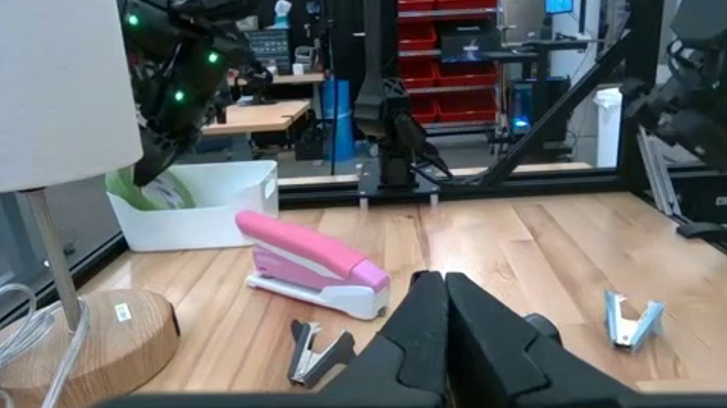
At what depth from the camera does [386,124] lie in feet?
2.35

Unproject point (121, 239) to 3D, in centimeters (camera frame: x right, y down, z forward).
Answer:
(-31.9, 4.8, 67.5)

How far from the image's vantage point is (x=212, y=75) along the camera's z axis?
570 mm

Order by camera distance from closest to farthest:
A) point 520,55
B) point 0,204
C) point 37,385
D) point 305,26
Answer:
point 37,385 → point 0,204 → point 520,55 → point 305,26

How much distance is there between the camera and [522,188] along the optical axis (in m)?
0.76

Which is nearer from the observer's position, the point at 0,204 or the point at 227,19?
the point at 227,19

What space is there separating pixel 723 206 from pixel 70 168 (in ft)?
2.80

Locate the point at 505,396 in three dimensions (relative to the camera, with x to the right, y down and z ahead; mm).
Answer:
(18, 25, 61)

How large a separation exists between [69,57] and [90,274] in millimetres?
359

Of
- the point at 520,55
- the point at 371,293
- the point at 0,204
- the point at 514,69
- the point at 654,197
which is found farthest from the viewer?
the point at 514,69

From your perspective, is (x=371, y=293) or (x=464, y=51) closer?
(x=371, y=293)

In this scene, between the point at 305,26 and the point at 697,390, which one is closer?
the point at 697,390

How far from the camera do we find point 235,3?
554 millimetres

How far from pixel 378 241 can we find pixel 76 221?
323.8 cm

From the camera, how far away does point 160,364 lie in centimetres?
40.9

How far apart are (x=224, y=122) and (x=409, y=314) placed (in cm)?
216.4

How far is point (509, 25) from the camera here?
191.85 inches

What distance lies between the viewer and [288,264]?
1.626 ft

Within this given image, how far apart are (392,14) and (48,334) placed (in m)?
0.55

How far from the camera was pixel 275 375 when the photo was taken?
0.39 m

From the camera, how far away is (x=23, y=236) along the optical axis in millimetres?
2656

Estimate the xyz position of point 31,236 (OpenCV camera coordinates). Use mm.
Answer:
(-1740, 174, 2713)

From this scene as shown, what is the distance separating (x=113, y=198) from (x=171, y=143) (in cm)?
13.4
